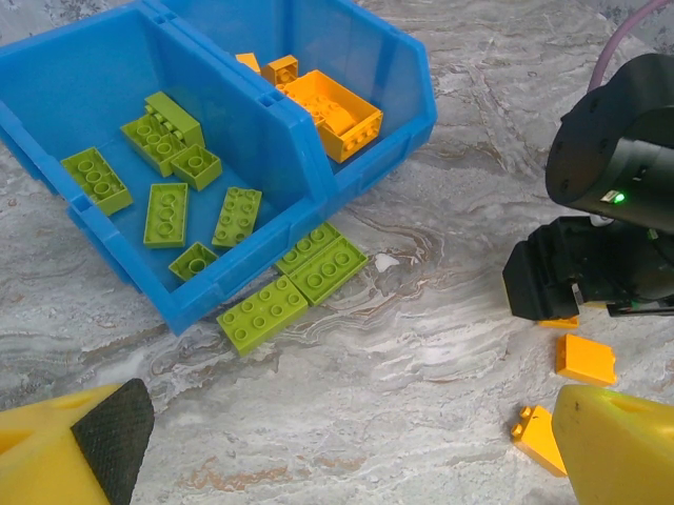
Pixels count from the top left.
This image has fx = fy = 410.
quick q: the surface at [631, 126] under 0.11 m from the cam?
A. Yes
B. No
B
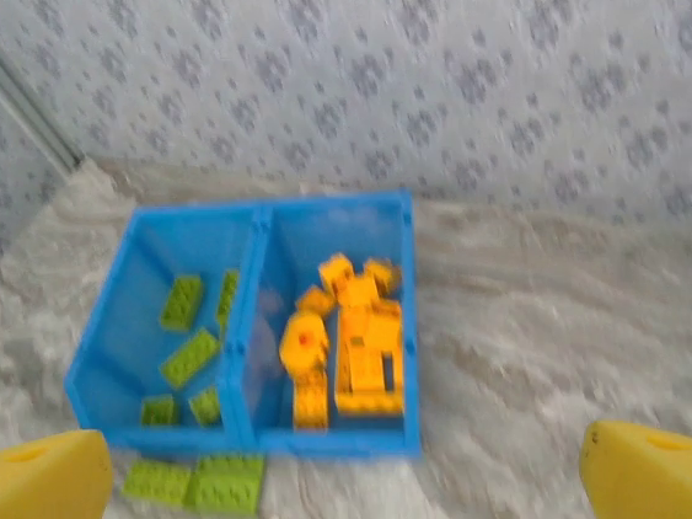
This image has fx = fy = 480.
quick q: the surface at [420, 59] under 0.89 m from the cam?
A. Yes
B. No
A
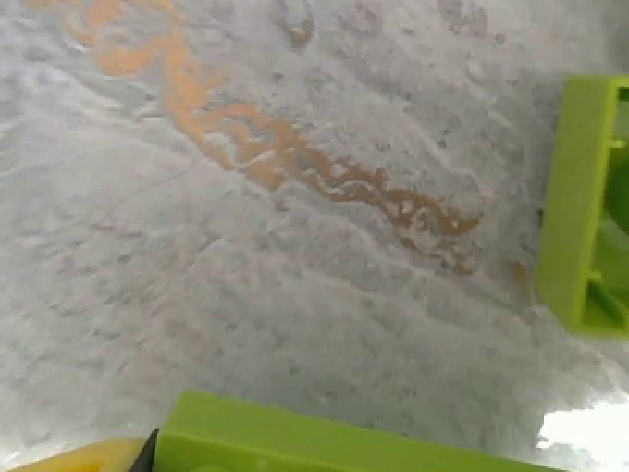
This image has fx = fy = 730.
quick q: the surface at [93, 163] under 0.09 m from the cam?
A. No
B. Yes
A
